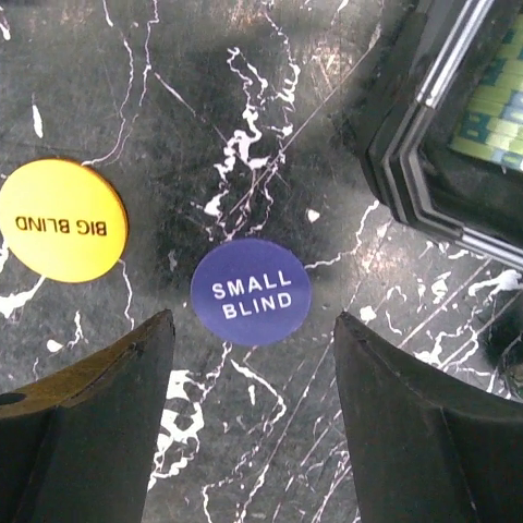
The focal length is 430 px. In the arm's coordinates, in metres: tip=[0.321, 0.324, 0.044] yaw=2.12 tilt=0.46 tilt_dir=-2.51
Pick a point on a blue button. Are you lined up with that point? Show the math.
Blue button: pixel (250, 286)
Spot straight below the gripper: (255, 294)
Offset right in the image ≈ -0.002 m
Offset up in the image ≈ 0.003 m
Image right, in the arm's axes = (cos(yaw), sin(yaw)) = (cos(2.12), sin(2.12)) = (-0.522, 0.853)
Image up, in the arm's axes = (-sin(yaw), cos(yaw)) = (-0.853, -0.522)
Move = offset right * image right + offset up * image up = -0.002 * (-0.522, 0.853) + 0.003 * (-0.853, -0.522) = (-0.002, -0.003) m
Target = tip + move = (0.321, 0.324) + (-0.002, -0.003) = (0.319, 0.321) m
Length of the move = sqrt((-0.002)^2 + (-0.003)^2) = 0.004 m
Lined up (within 0.02 m)? 0.004 < 0.02, so yes
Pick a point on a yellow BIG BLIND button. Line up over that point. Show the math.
Yellow BIG BLIND button: pixel (61, 215)
Spot straight below the gripper: (255, 294)
Offset right in the image ≈ -0.072 m
Offset up in the image ≈ 0.031 m
Image right, in the arm's axes = (cos(yaw), sin(yaw)) = (cos(2.12), sin(2.12)) = (-0.522, 0.853)
Image up, in the arm's axes = (-sin(yaw), cos(yaw)) = (-0.853, -0.522)
Move = offset right * image right + offset up * image up = -0.072 * (-0.522, 0.853) + 0.031 * (-0.853, -0.522) = (0.011, -0.078) m
Target = tip + move = (0.321, 0.324) + (0.011, -0.078) = (0.332, 0.246) m
Length of the move = sqrt(0.011^2 + (-0.078)^2) = 0.079 m
Lined up before the move (within 0.02 m)? 0.079 >= 0.02, so no
